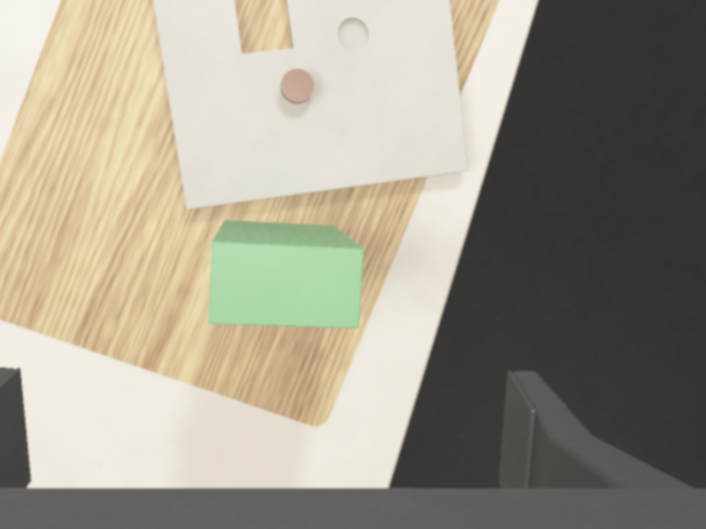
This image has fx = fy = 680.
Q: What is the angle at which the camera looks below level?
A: About 78 deg.
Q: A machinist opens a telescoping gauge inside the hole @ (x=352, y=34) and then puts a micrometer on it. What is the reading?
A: About 1 inch.
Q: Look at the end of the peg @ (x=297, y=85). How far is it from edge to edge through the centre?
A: About 1 inch.
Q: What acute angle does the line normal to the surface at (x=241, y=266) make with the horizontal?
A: About 90 deg.
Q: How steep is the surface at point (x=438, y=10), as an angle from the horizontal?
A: About 0 deg.
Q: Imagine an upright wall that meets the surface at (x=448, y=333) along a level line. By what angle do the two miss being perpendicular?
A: About 0 deg.
